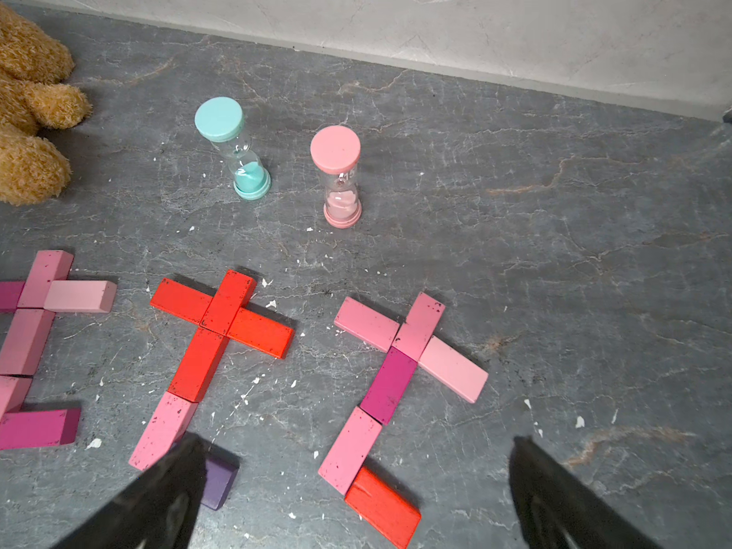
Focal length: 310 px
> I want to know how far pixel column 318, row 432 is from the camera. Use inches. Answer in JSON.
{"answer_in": 11.1}
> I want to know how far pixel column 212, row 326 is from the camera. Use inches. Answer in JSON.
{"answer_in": 11.8}
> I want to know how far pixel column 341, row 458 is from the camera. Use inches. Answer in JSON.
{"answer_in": 10.5}
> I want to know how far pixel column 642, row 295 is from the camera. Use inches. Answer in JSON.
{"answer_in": 12.8}
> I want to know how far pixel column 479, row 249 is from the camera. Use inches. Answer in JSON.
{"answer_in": 13.5}
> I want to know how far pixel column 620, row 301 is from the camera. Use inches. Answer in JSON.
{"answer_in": 12.7}
